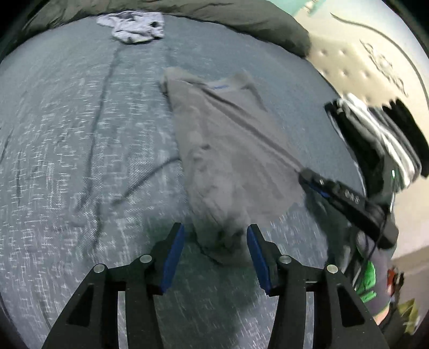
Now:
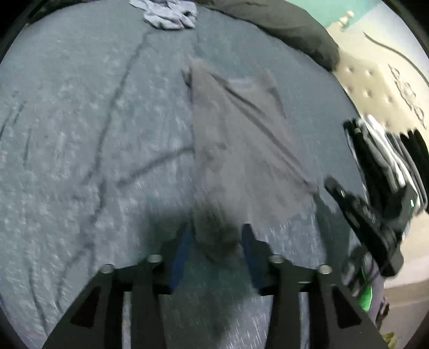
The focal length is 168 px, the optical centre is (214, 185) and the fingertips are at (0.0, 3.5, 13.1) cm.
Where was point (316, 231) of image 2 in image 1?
[315, 216]
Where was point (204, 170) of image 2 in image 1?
[194, 174]
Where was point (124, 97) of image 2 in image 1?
[105, 118]
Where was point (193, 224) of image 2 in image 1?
[193, 231]
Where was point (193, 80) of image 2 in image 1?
[170, 89]
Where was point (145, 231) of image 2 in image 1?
[146, 245]
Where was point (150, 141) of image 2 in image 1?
[137, 157]
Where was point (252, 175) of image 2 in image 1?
[243, 171]
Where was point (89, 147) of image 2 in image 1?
[78, 173]
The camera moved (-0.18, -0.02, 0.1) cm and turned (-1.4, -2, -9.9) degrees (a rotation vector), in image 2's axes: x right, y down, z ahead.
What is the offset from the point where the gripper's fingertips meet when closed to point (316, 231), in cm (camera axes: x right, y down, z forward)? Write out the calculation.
In image 1: (315, 216)
Lens distortion: too large to triangulate
Depth by eye ≈ 23.9 cm
Right of the camera ≈ 17.3 cm
Down from the camera ≈ 7.8 cm
From the fingertips = (right, down, depth) - fingertips = (17.3, 7.8, 23.9) - (0.0, 3.5, 13.1) = (17.3, 4.3, 10.8) cm
If I closed now, would that point be between the fingertips? no
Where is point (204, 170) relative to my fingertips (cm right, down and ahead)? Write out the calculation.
In image 1: (194, 174)
Lens distortion: small
Corrected for the turn = (194, 174) rotated by (1.4, 2, 9.9) degrees = (202, 167)
Disparity in y = 167 - 170 = -3 px, too small to triangulate
Depth by eye ≈ 19.0 cm
Right of the camera = (x - centre x) × depth / focal length = (204 - 214) × 19.0 / 168 = -1.1 cm
Down from the camera = (y - centre y) × depth / focal length = (170 - 185) × 19.0 / 168 = -1.7 cm
From the fingertips = (right, down, depth) - fingertips = (-1.1, -1.7, 19.0) - (0.0, 3.5, 13.1) = (-1.1, -5.2, 5.9) cm
If I closed now, would that point be between the fingertips? no
